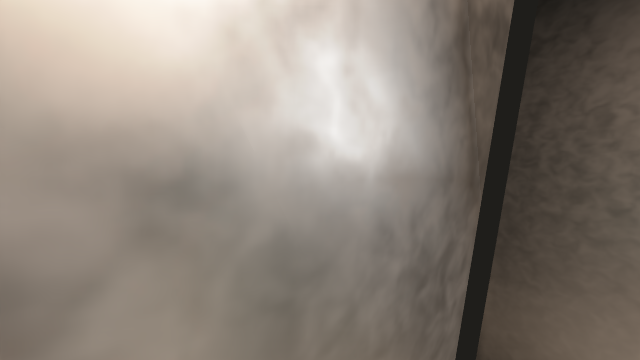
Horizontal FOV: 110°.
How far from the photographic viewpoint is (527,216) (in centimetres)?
135.1

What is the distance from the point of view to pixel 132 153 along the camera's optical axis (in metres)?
0.12

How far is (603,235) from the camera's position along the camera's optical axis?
1121 millimetres

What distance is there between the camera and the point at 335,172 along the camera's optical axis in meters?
0.20

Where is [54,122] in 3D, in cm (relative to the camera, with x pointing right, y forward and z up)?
(-12.2, 10.4, 2.6)

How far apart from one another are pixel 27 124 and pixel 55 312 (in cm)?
9.1

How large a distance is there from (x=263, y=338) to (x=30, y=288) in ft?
0.47

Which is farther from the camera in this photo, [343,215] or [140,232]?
[343,215]

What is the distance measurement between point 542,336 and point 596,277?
17.66 inches

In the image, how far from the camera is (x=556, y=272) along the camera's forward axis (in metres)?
1.25

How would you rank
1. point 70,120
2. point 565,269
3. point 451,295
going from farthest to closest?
point 565,269 > point 451,295 > point 70,120

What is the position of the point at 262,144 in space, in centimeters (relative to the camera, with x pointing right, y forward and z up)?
(-4.1, 16.2, 2.5)

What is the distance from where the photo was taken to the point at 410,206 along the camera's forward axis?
285 millimetres

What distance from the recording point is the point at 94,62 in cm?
10.8

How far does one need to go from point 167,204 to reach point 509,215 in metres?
1.83

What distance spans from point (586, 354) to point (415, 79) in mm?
1850

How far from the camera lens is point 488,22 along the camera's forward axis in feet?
1.12

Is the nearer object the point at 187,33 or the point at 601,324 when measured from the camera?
the point at 187,33

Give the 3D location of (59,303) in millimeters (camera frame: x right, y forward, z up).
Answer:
(-130, 112, -61)

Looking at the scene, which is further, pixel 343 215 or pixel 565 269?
pixel 565 269

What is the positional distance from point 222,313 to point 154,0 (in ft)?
0.64

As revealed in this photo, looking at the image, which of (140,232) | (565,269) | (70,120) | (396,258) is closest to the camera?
(70,120)

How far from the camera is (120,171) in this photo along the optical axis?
11.9cm
